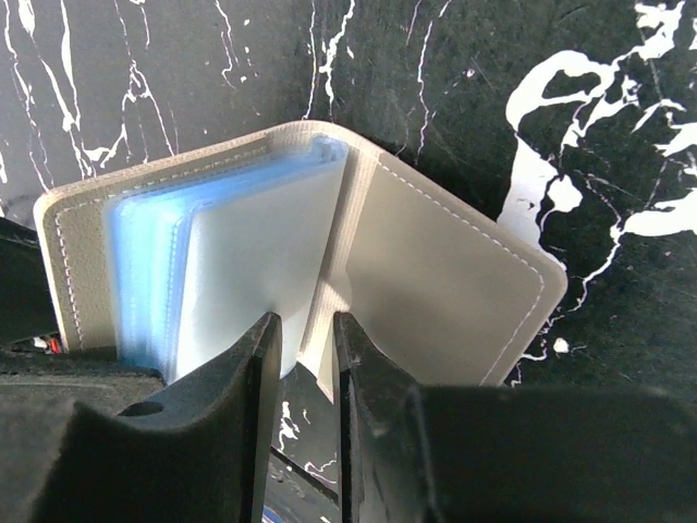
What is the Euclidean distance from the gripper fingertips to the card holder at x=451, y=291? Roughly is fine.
0.05 metres.

